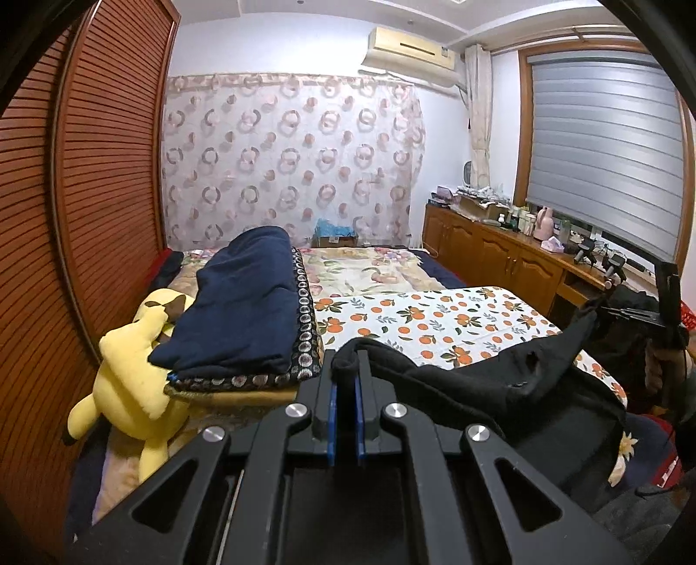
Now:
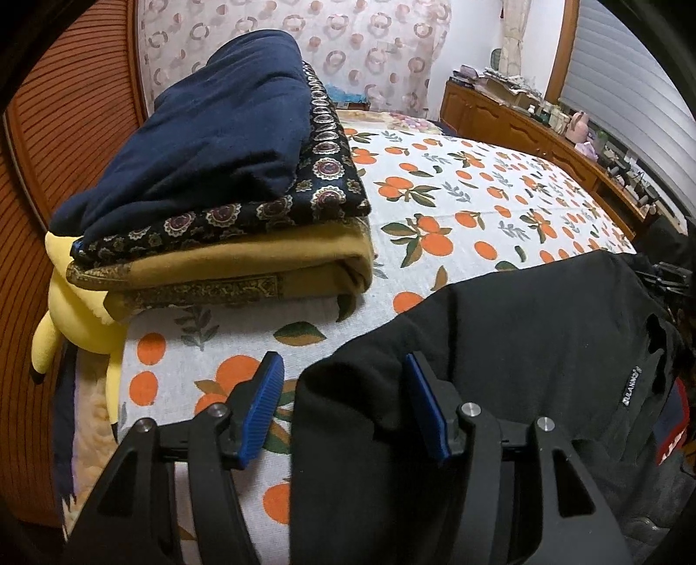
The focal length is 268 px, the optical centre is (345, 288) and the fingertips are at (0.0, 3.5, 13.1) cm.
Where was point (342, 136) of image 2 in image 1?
[313, 335]
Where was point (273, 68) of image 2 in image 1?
[273, 282]
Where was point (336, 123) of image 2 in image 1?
[312, 321]
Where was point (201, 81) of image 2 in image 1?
[229, 274]
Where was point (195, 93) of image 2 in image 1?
[227, 285]
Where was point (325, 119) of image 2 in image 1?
[306, 319]
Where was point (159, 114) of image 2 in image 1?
[205, 295]
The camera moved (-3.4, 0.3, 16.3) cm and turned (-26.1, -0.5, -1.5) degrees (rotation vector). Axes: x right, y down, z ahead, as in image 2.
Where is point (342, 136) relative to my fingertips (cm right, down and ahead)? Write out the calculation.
Same point in image 1: (313, 335)
Lens distortion: too large to triangulate
Depth ≈ 14.4 cm
Right of the camera ≈ -0.2 cm
Down from the camera ≈ -9.3 cm
From the fingertips = (right, down, depth) − fingertips = (-0.2, -9.3, 14.4) − (0.0, 3.5, 13.1) = (-0.2, -12.8, 1.3) cm
Between the fingers? no
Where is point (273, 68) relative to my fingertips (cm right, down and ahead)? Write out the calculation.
Same point in image 1: (273, 282)
Lens distortion: too large to triangulate
Depth ≈ 15.0 cm
Right of the camera ≈ -5.6 cm
Down from the camera ≈ -17.2 cm
From the fingertips = (right, down, depth) − fingertips = (-5.6, -17.2, 15.0) − (0.0, 3.5, 13.1) = (-5.6, -20.7, 1.9) cm
Between the fingers? no
